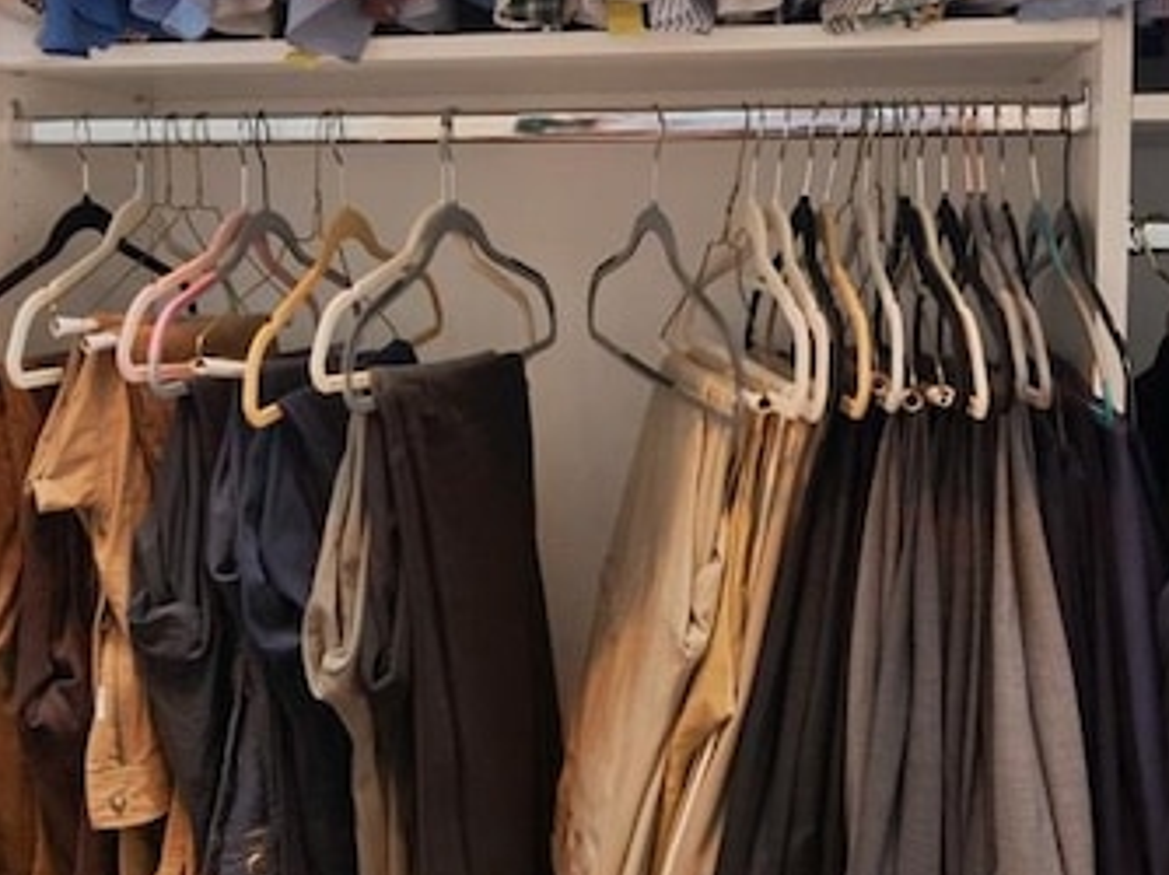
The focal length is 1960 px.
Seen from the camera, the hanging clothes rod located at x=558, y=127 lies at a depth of 1.6 metres.
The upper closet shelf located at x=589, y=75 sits 1.8 metres from the camera.
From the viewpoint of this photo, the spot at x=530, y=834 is 1.6 metres away.
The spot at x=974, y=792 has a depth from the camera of 1.4 metres.
